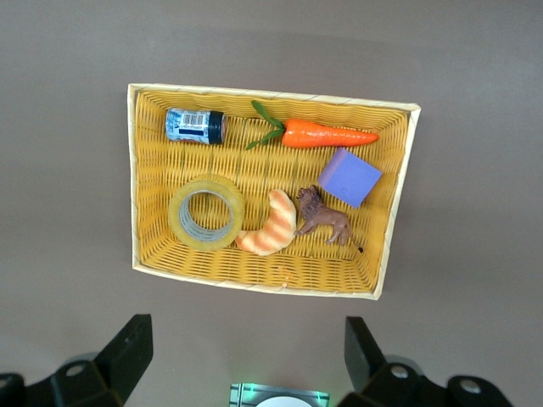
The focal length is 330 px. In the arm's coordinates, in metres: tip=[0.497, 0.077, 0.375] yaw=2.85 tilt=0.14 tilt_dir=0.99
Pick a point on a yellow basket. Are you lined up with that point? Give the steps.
Yellow basket: at (311, 267)
Going straight down, the gripper lands at: (273, 184)
Offset right in the image ≈ 0.061 m
Offset up in the image ≈ -0.135 m
Image right, in the arm's axes = (cos(yaw), sin(yaw)) = (cos(2.85), sin(2.85)) = (-0.958, 0.287)
Image up, in the arm's axes = (-sin(yaw), cos(yaw)) = (-0.287, -0.958)
Move = offset right × image right + offset up × image up = 0.061 × (-0.958, 0.287) + (-0.135) × (-0.287, -0.958) = (-0.020, 0.147) m
Target = tip + move = (0.497, 0.077) + (-0.020, 0.147) = (0.477, 0.224) m
Distance to move = √((-0.020)² + 0.147²) = 0.148 m
Lined up (within 0.02 m)? 0.148 ≥ 0.02, so no
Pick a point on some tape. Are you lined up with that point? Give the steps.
Tape: at (204, 239)
Going straight down, the gripper lands at: (273, 184)
Offset right in the image ≈ -0.106 m
Offset up in the image ≈ -0.078 m
Image right, in the arm's axes = (cos(yaw), sin(yaw)) = (cos(2.85), sin(2.85)) = (-0.958, 0.287)
Image up, in the arm's axes = (-sin(yaw), cos(yaw)) = (-0.287, -0.958)
Move = offset right × image right + offset up × image up = -0.106 × (-0.958, 0.287) + (-0.078) × (-0.287, -0.958) = (0.124, 0.044) m
Target = tip + move = (0.497, 0.077) + (0.124, 0.044) = (0.621, 0.121) m
Distance to move = √(0.124² + 0.044²) = 0.132 m
Lined up (within 0.02 m)? 0.132 ≥ 0.02, so no
